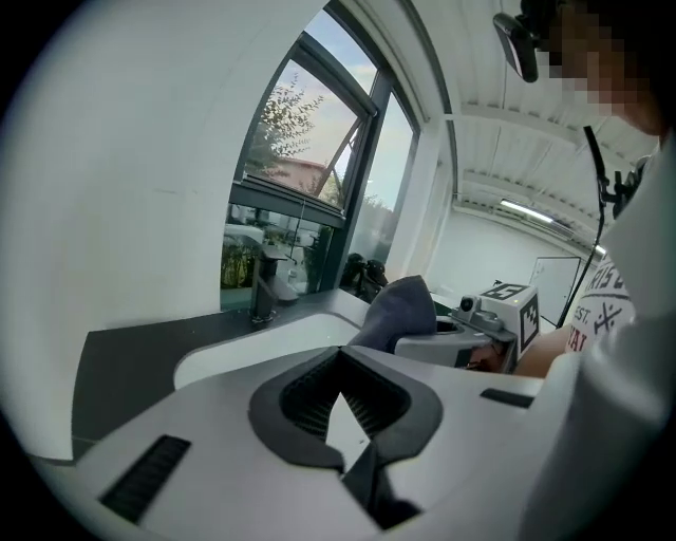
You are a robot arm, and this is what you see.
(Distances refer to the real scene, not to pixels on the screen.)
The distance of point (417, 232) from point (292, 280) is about 1.4 m.
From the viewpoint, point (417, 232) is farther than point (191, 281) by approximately 1.3 m.
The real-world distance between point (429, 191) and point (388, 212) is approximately 0.6 m.
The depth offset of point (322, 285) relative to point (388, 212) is -0.4 m.
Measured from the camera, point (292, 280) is 1.1 m away.
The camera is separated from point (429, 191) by 1.6 m.
